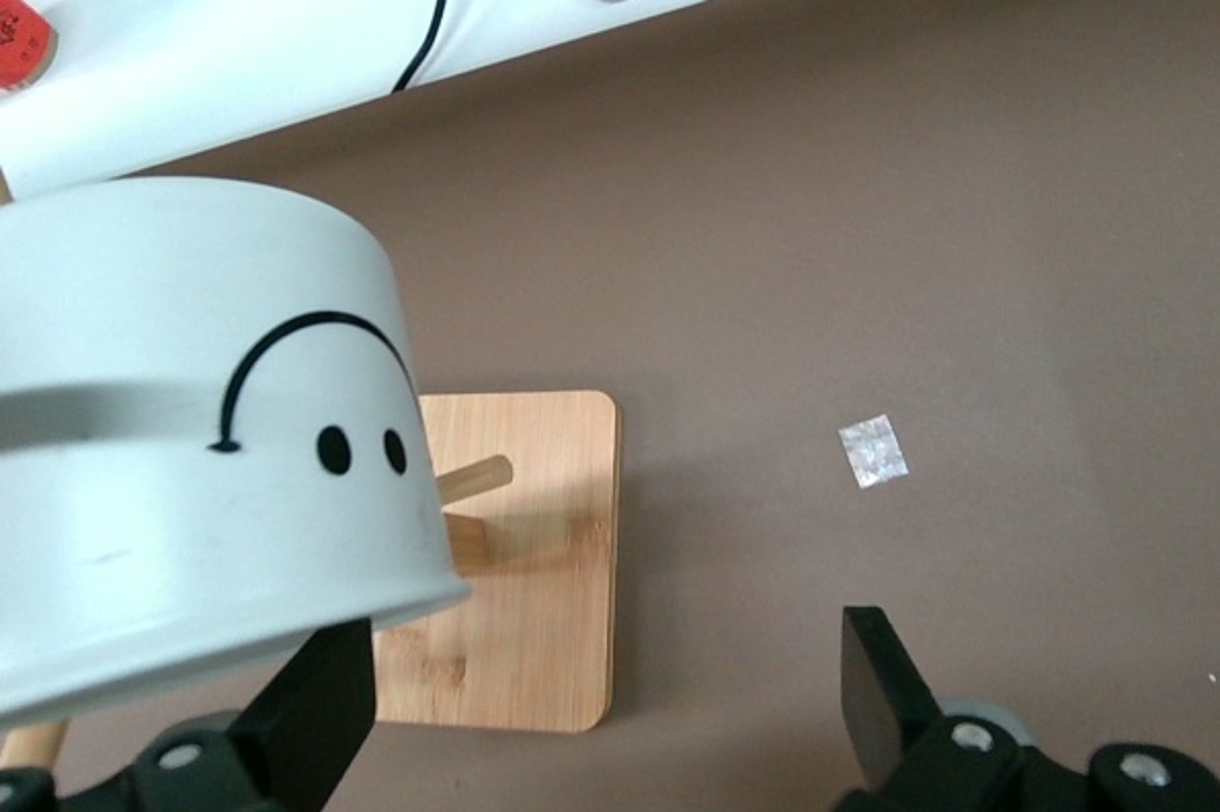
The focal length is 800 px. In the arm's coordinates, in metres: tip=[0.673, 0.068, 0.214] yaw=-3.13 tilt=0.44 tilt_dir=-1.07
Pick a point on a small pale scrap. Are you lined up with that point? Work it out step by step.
Small pale scrap: at (872, 448)
Spot straight below the gripper: (745, 594)
Offset right in the image ~ 0.064 m
Offset up in the image ~ 0.065 m
Image right, in the arm's axes = (cos(yaw), sin(yaw)) = (cos(-3.13), sin(-3.13)) = (-1.000, -0.012)
Image up, in the arm's axes = (-sin(yaw), cos(yaw)) = (0.012, -1.000)
Move = offset right * image right + offset up * image up = 0.064 * (-1.000, -0.012) + 0.065 * (0.012, -1.000) = (-0.063, -0.066) m
Goal = tip + move = (0.673, 0.068) + (-0.063, -0.066) = (0.610, 0.002) m
Length of the move = sqrt((-0.063)**2 + (-0.066)**2) = 0.091 m
Lined up (within 0.02 m)? 0.091 >= 0.02, so no
